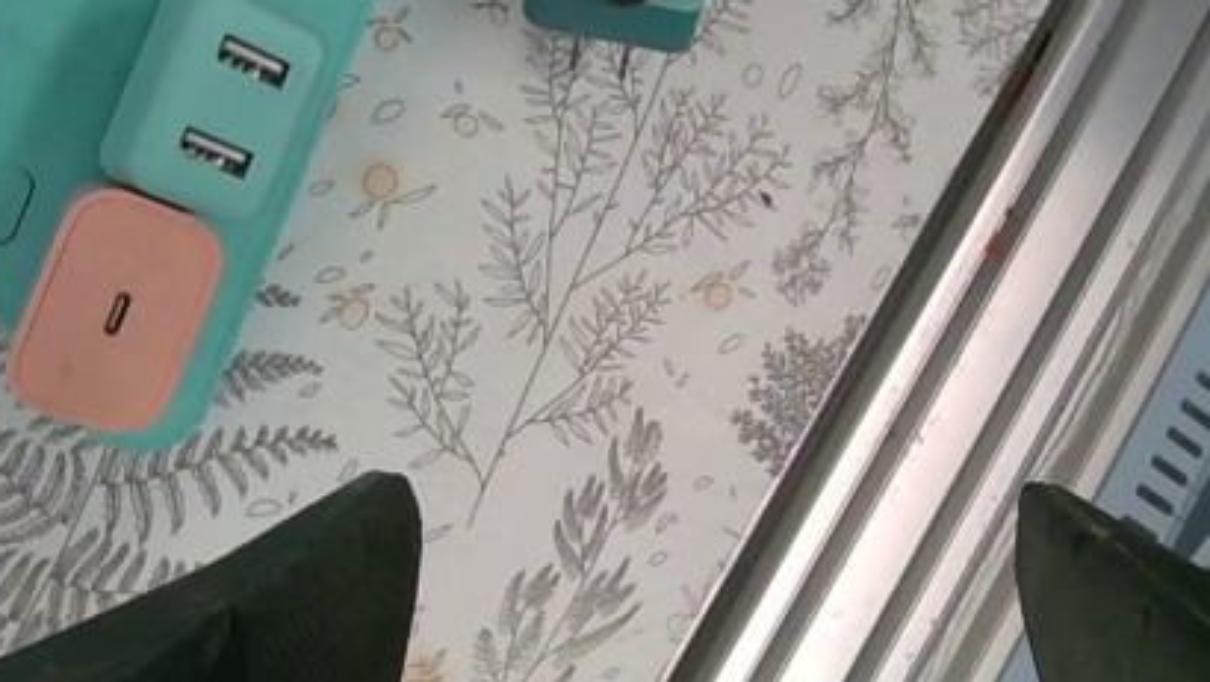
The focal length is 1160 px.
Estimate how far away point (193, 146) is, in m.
0.209
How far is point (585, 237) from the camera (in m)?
0.314
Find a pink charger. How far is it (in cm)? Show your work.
Pixel: (128, 281)
Endpoints: (71, 421), (158, 204)
Apparent size = √((158 − 71)² + (421 − 204)²) = 234 px
Physical size ≈ 4.2 cm
Depth = focal length × physical size ÷ apparent size = 1160 × 4.2 ÷ 234 = 20.8 cm
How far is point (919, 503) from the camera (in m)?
0.357
